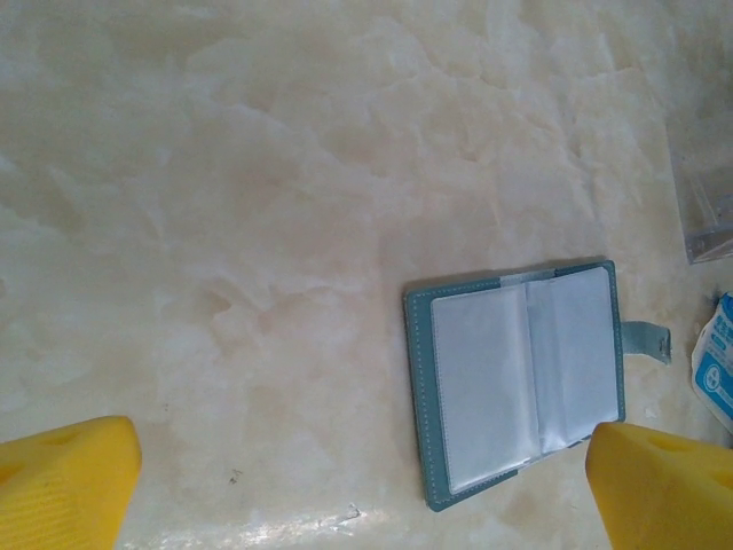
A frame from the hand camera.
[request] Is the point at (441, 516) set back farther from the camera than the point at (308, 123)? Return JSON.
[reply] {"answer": true}
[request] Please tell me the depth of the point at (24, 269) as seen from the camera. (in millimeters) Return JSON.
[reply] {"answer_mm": 140}
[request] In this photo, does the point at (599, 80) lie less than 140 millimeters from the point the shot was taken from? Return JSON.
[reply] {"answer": false}
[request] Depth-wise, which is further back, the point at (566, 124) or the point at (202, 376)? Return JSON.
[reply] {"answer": "point at (566, 124)"}
